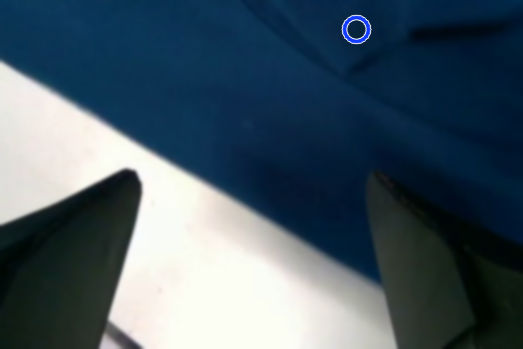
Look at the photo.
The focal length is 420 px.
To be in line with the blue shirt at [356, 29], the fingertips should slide 41 millimetres to the right.
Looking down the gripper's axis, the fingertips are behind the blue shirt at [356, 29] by 59 millimetres.
